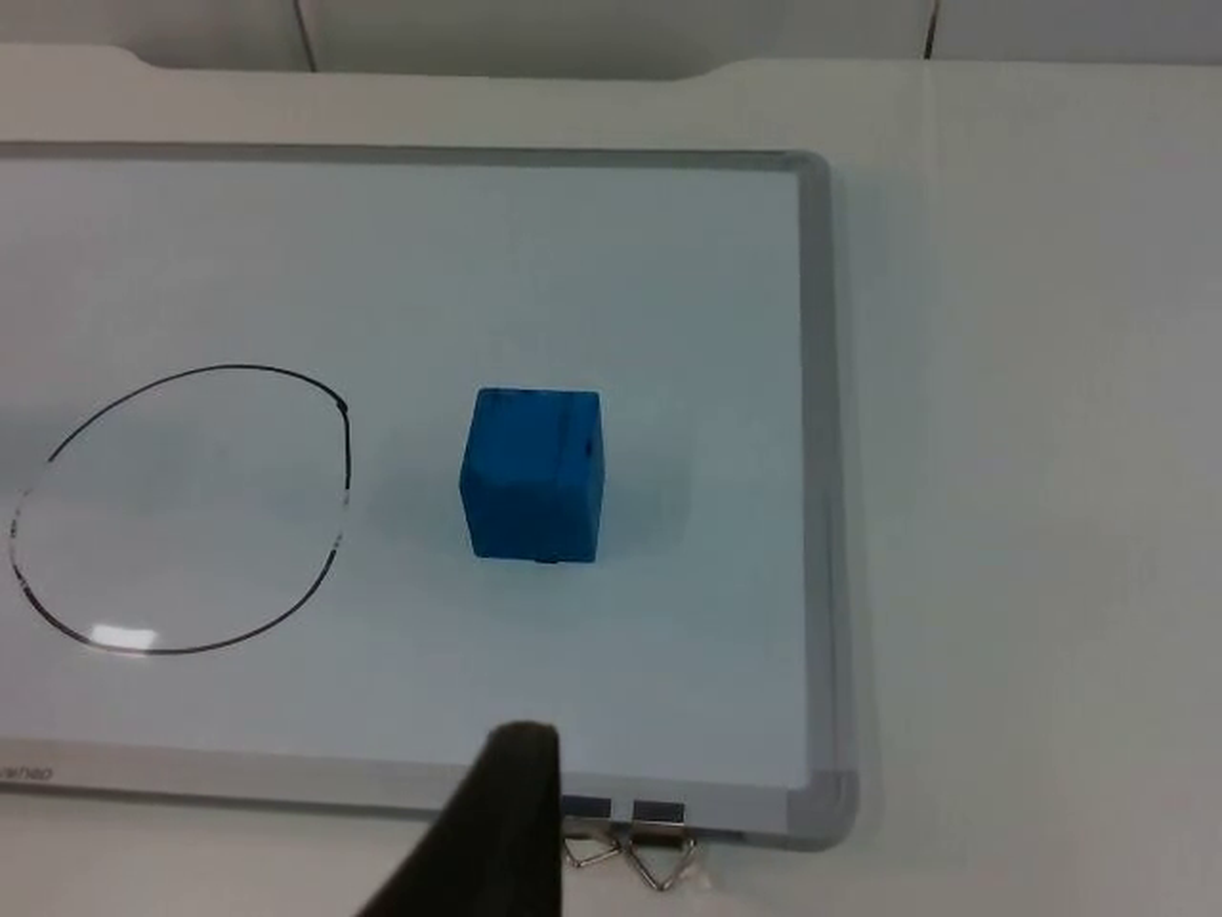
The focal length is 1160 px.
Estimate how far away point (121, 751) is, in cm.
42.6
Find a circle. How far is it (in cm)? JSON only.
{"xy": [176, 530], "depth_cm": 49.0}
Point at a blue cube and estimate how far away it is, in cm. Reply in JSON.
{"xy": [531, 476], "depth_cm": 43.2}
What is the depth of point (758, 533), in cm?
47.5
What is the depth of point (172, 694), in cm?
44.0
